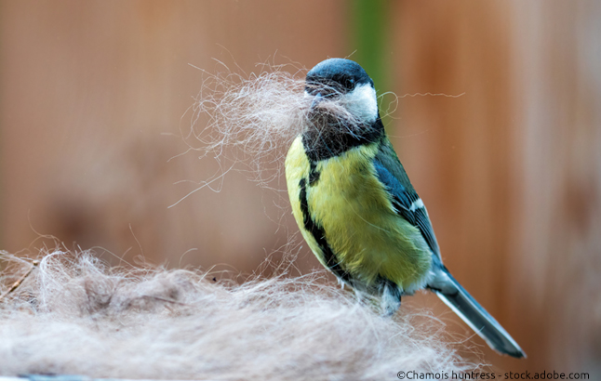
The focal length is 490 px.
[request] Report the depth value at the bird.
[reply] 17.6 centimeters
